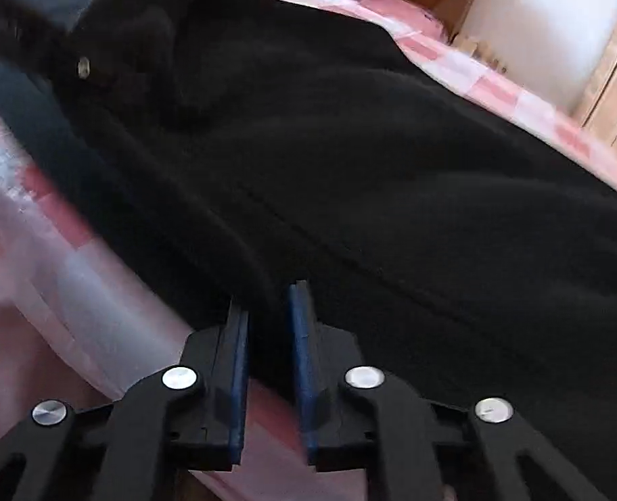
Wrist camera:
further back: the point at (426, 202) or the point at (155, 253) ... The point at (426, 202).
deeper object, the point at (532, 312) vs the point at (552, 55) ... The point at (552, 55).
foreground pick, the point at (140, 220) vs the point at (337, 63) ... The point at (140, 220).
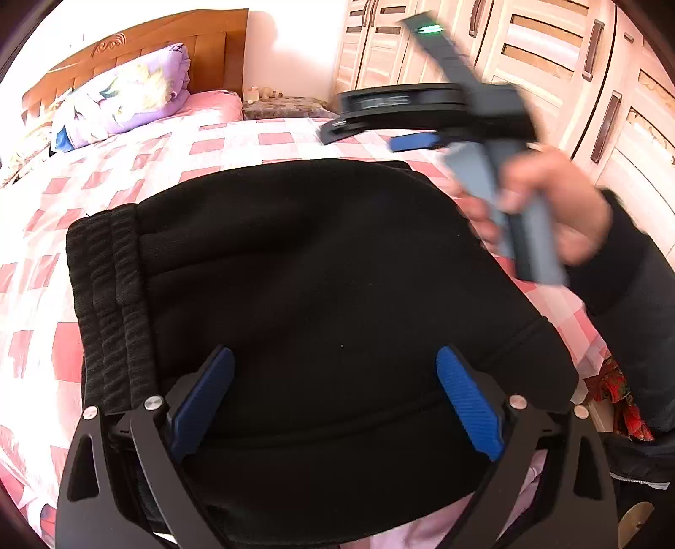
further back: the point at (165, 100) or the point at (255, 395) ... The point at (165, 100).
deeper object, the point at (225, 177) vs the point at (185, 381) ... The point at (225, 177).
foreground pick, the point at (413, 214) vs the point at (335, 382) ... The point at (335, 382).
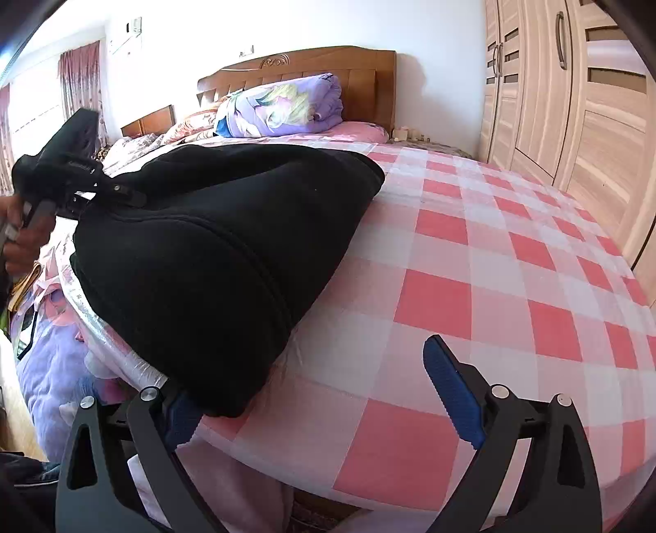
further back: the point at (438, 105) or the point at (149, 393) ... The point at (438, 105).
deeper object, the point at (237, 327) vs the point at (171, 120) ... The point at (171, 120).
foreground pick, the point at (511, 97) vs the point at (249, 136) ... The point at (511, 97).
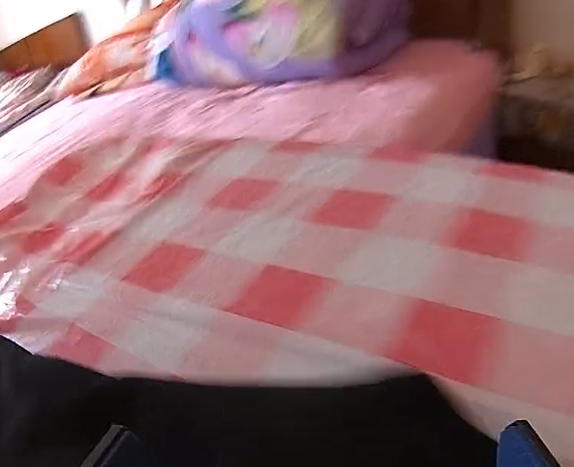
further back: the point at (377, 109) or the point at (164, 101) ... The point at (164, 101).
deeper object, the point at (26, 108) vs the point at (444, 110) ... The point at (26, 108).
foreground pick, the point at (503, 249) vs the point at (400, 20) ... The point at (503, 249).
